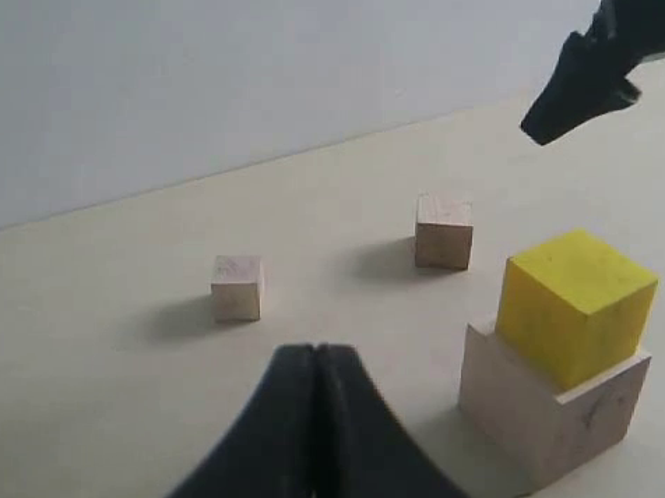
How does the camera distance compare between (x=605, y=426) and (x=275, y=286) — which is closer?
(x=605, y=426)

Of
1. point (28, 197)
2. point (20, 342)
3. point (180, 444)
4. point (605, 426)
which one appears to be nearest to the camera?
point (605, 426)

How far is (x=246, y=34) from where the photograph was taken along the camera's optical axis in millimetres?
704

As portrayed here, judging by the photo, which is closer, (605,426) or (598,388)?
(598,388)

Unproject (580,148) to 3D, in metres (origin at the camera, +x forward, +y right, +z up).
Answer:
(0.813, 0.290, 0.118)

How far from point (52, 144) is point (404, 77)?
1.349 feet

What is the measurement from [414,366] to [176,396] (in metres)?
0.181

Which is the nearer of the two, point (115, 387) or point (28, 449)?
point (28, 449)

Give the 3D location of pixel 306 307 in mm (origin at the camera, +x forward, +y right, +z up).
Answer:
(594, -22, -50)

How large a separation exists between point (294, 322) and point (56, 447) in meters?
0.200

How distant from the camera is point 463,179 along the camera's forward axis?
762 millimetres

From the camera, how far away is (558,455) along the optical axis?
0.439 metres

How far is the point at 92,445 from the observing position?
18.98 inches

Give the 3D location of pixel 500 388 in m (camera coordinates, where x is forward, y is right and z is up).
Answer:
(0.454, 0.108, -0.090)

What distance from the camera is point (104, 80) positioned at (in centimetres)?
66.1

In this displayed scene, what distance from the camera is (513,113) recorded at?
89.2cm

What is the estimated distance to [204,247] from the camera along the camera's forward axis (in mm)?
667

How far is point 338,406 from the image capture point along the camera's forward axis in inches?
3.72

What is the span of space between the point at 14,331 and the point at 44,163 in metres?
0.186

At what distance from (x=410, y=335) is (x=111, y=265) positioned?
28.8cm

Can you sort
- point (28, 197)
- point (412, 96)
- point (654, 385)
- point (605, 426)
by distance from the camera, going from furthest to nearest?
point (412, 96) → point (28, 197) → point (654, 385) → point (605, 426)

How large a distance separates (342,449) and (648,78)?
1.026 metres

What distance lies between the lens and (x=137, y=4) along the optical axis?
25.07 inches
